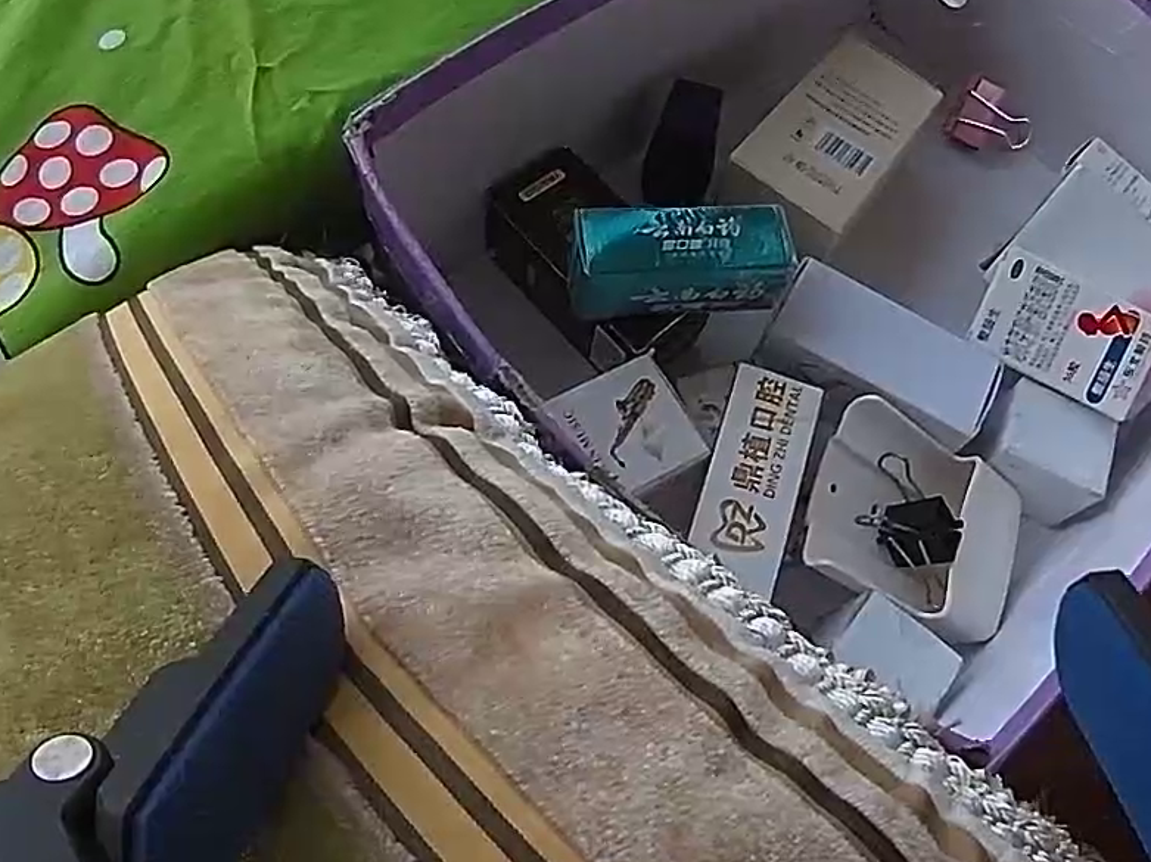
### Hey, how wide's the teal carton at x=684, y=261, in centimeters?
3.5 cm.

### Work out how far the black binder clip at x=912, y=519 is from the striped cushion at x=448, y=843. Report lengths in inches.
9.2 in.

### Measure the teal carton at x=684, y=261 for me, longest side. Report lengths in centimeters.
7.4 cm.

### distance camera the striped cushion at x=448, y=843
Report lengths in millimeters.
85 mm.

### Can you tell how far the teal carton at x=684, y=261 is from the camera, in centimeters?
28.5 cm.

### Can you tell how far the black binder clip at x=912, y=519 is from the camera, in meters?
0.296 m.

